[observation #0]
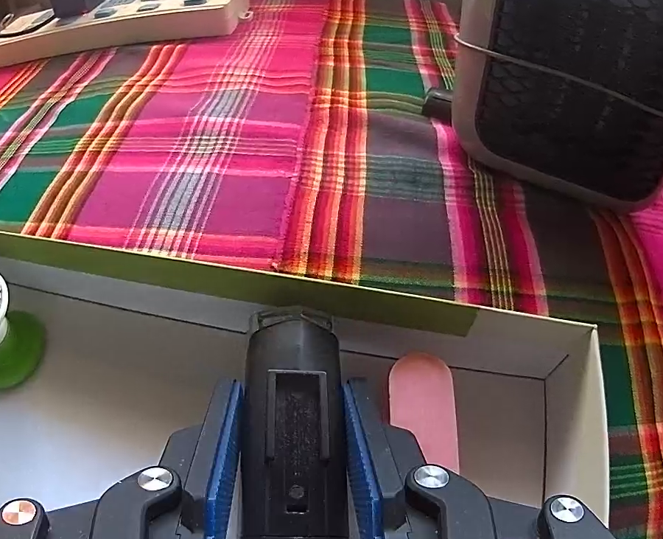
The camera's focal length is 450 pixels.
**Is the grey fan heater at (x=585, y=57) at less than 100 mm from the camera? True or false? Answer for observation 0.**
false

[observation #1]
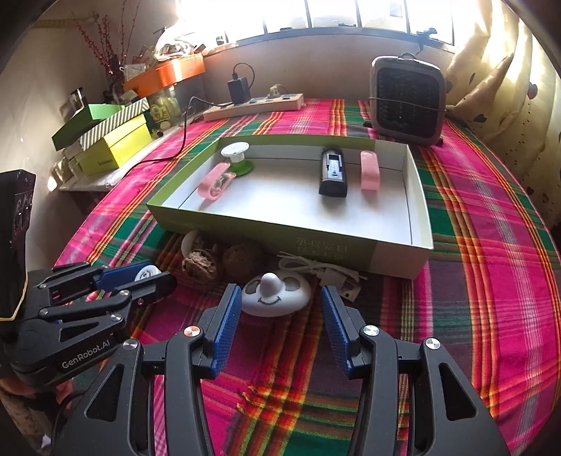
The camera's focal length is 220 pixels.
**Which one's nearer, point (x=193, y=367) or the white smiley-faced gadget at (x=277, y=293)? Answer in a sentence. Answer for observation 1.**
Of point (x=193, y=367) and the white smiley-faced gadget at (x=277, y=293), the shallower in depth is point (x=193, y=367).

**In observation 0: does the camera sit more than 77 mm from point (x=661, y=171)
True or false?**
true

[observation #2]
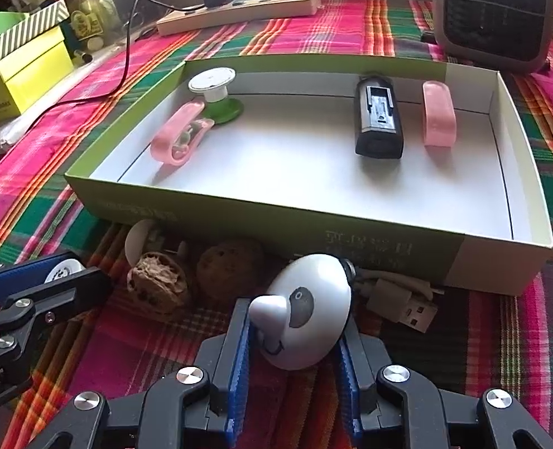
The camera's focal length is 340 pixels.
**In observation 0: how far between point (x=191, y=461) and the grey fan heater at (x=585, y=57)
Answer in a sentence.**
The distance of point (x=191, y=461) from the grey fan heater at (x=585, y=57) is about 189 mm.

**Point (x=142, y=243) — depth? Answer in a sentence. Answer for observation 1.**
Along the camera's viewing axis, point (x=142, y=243) is 205 mm out.

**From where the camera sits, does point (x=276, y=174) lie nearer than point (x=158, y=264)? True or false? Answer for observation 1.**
false

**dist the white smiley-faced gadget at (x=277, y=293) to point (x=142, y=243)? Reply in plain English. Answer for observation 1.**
Straight-line distance, the white smiley-faced gadget at (x=277, y=293) to point (x=142, y=243): 174 mm.

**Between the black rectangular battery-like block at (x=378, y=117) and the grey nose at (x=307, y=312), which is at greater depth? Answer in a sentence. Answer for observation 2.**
Looking at the black rectangular battery-like block at (x=378, y=117) and the grey nose at (x=307, y=312), the one further back is the black rectangular battery-like block.

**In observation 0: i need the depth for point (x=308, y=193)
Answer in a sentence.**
The depth of point (x=308, y=193) is 196 mm.

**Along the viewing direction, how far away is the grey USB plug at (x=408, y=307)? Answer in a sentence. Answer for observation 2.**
In camera coordinates, the grey USB plug at (x=408, y=307) has a depth of 119 mm.

